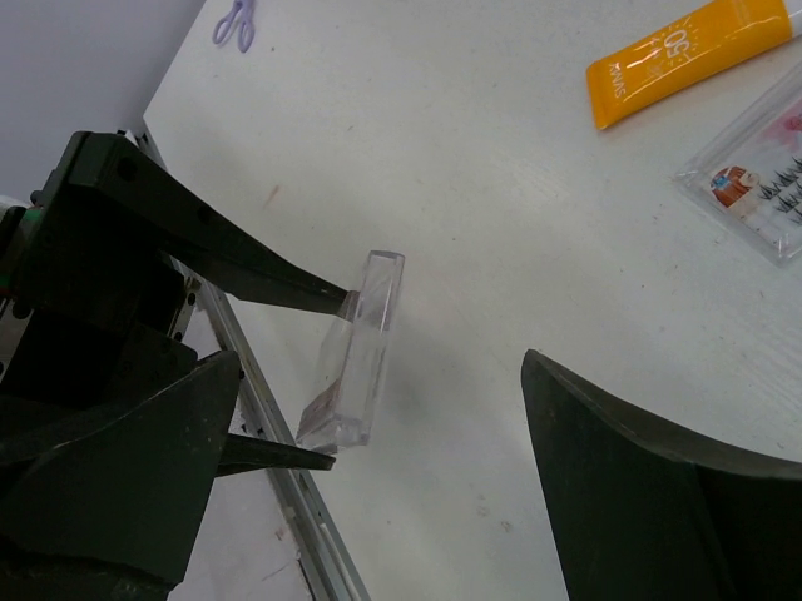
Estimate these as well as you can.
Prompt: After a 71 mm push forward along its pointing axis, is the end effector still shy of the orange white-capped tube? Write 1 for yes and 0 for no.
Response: 1

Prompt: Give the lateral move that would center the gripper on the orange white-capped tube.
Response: right 161 mm

